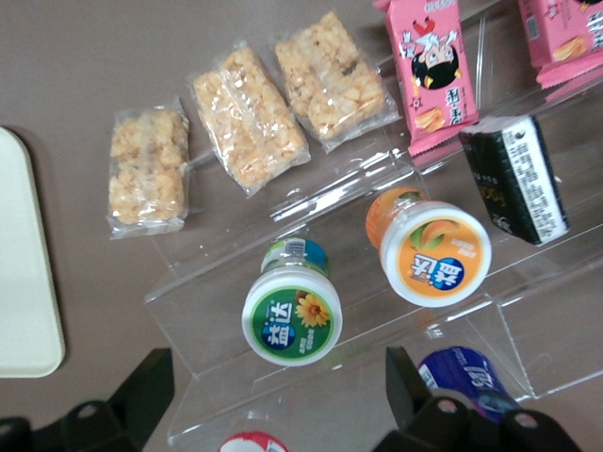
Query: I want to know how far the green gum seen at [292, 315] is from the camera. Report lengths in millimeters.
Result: ~194 mm
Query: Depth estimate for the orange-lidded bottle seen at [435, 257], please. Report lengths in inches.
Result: ~7.3 in
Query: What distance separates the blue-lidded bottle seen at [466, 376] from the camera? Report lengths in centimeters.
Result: ~19.3 cm
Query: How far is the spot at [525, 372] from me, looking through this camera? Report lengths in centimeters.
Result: ~22.6 cm
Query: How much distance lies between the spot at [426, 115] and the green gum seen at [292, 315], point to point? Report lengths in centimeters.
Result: ~17.9 cm
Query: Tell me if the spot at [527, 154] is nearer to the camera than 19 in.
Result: yes
